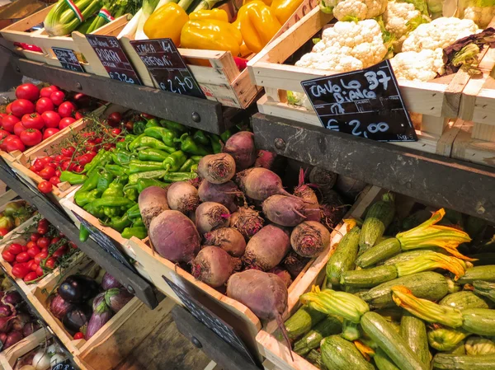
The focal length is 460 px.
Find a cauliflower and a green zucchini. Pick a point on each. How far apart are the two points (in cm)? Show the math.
Cauliflower: at (346, 47), depth ≈ 79.9 cm
Green zucchini: at (411, 282), depth ≈ 73.2 cm
Difference across the image ≈ 40.4 cm
Depth difference = 79.9 − 73.2 = 6.7 cm
Straight-line distance = √(difference across the image² + depth difference²) = √(40.4² + 6.7²) = 41.0 cm
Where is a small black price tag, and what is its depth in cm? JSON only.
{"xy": [362, 104], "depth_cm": 72.5}
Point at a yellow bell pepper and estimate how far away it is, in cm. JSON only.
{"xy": [211, 35], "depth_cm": 100.9}
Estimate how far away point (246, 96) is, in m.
0.968
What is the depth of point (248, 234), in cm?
92.6
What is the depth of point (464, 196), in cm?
69.4
